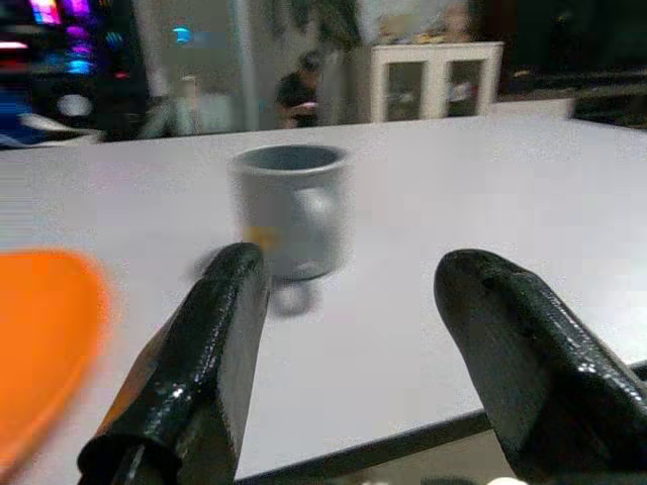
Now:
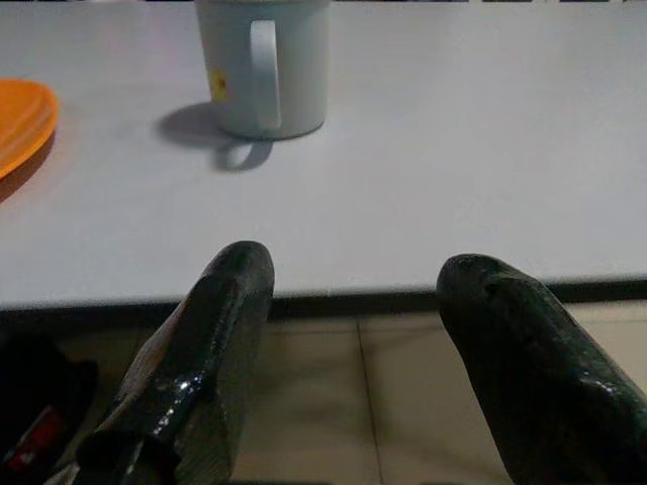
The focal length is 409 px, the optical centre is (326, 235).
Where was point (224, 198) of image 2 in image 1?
[293, 342]
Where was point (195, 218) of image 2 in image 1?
[276, 367]
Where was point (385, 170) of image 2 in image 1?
[415, 298]
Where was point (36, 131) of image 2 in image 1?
[85, 294]
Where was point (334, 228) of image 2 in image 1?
[400, 360]
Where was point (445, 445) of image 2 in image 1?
out of view
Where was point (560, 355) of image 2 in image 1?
on the gripper
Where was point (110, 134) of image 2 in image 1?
[153, 287]
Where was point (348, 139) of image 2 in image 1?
[370, 271]
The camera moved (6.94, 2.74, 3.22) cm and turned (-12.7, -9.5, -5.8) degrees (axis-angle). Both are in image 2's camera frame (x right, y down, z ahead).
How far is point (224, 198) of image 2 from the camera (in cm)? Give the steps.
In image 1: (293, 342)
Lens distortion: small
With the camera's turn undone = (293, 342) rotated by (12.7, 9.5, 5.8) degrees = (355, 249)
Disparity in x = 355 - 224 = 131 px
Pixels from centre = 355 - 326 = 29 px
Depth = (focal length × move right - pixels from centre × move ahead) / disparity = (409 × 6.94 - 29 × 3.22) / 131 = (2838.46 - 93.38) / 131 = 2745.08 / 131 = 21.0 cm
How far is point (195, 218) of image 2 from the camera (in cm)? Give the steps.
In image 1: (276, 367)
Lens distortion: small
With the camera's turn undone = (276, 367) rotated by (12.7, 9.5, 5.8) degrees = (337, 269)
Disparity in x = 337 - 195 = 142 px
Pixels from centre = 337 - 326 = 11 px
Depth = (focal length × move right - pixels from centre × move ahead) / disparity = (409 × 6.94 - 11 × 3.22) / 142 = (2838.46 - 35.42) / 142 = 2803.04 / 142 = 19.7 cm
